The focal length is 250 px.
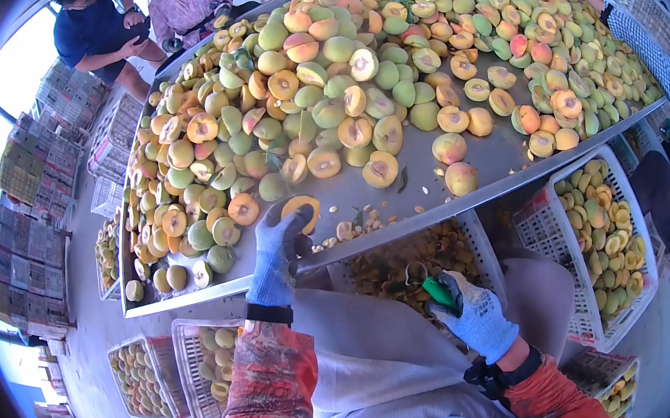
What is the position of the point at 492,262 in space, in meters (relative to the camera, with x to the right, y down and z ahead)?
(0.342, 0.117, 0.459)

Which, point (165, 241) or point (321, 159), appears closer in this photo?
point (321, 159)

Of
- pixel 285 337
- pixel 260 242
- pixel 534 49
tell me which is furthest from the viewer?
pixel 534 49

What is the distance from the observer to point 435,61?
1.440ft

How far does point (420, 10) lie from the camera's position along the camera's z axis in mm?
458

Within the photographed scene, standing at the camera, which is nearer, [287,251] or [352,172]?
[287,251]

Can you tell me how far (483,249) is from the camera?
48.4 cm

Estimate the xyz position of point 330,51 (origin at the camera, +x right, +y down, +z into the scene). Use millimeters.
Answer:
(-12, -303, 412)

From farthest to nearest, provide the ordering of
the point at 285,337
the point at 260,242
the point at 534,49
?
the point at 534,49 > the point at 260,242 > the point at 285,337

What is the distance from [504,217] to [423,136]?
516mm

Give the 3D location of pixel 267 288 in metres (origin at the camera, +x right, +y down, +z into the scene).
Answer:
(-0.085, 0.098, 0.292)

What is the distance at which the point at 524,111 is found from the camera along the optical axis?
1.175 feet

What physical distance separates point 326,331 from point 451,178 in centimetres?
33.8

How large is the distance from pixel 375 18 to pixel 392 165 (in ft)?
1.220

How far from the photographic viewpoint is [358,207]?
0.437 meters

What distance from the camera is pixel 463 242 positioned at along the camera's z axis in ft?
1.915

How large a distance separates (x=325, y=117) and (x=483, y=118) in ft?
0.965

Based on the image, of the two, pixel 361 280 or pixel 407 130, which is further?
pixel 361 280

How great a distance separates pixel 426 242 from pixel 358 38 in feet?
1.674

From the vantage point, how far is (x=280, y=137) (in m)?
0.472

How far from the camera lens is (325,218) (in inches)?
17.80

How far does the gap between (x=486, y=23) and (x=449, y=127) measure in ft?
1.197

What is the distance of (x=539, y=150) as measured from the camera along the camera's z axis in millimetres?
357
